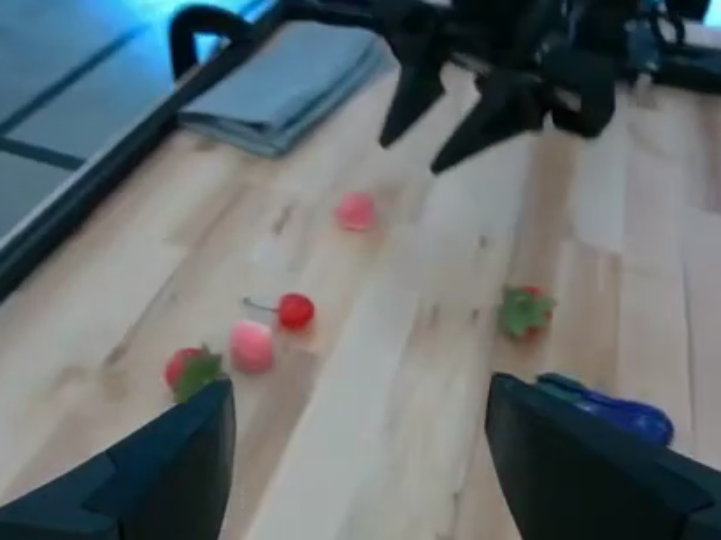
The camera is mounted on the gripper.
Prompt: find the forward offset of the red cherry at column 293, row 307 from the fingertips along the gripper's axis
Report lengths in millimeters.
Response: Around 251mm to go.

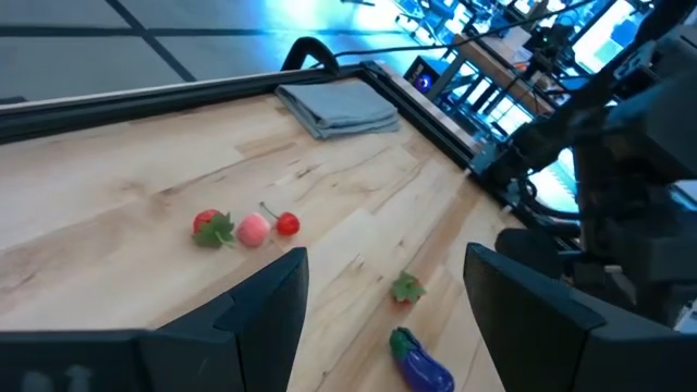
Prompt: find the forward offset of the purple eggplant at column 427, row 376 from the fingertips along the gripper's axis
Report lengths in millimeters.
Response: Around 150mm to go.

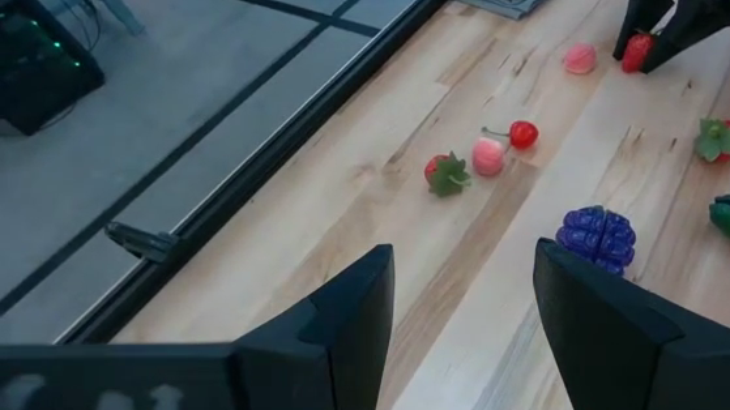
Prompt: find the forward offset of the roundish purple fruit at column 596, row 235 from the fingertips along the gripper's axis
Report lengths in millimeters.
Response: Around 147mm to go.

